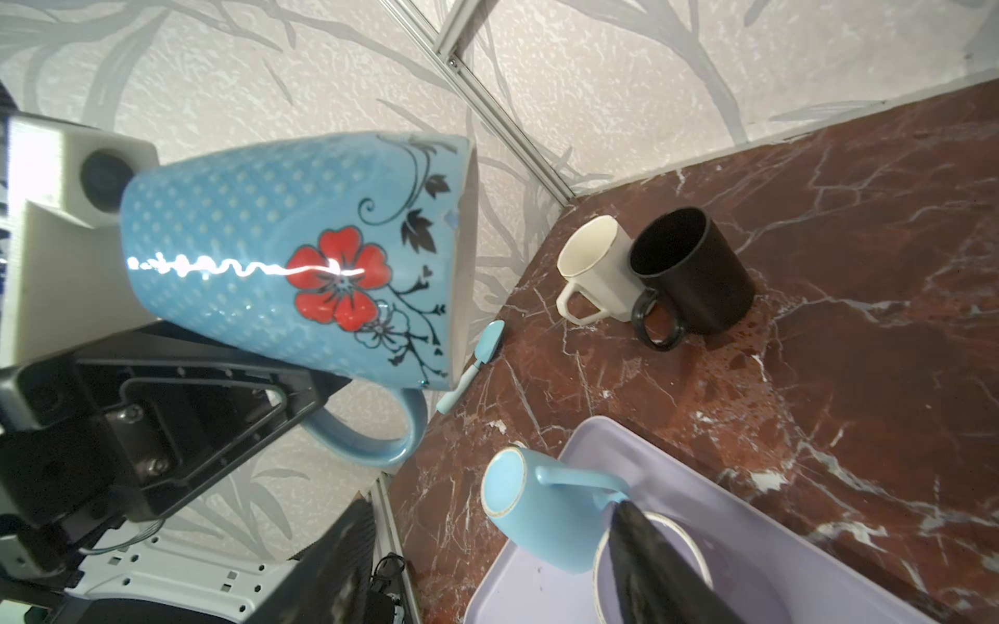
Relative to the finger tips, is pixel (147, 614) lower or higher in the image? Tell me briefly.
In the image, pixel (147, 614) appears lower than the finger tips.
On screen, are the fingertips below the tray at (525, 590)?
No.
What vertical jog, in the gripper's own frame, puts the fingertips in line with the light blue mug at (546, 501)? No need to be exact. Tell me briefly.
It's 17 cm down.
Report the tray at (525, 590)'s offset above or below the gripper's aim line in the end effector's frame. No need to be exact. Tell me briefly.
It's 30 cm down.
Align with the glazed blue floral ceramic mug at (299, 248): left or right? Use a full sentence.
The glazed blue floral ceramic mug at (299, 248) lies to the gripper's left.
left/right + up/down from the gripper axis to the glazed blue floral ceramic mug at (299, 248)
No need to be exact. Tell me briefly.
Go 5 cm left and 6 cm up.
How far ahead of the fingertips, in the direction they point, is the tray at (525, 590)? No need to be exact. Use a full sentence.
The forward distance from the fingertips along the gripper's axis to the tray at (525, 590) is 14 cm.
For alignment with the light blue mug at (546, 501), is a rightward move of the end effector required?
yes
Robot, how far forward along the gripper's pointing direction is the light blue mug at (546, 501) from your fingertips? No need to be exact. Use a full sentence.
Only counting the approach direction, the light blue mug at (546, 501) is forward of the fingertip plane by 13 cm.
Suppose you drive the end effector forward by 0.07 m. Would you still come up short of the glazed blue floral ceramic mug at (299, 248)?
no
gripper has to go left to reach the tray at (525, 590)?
no
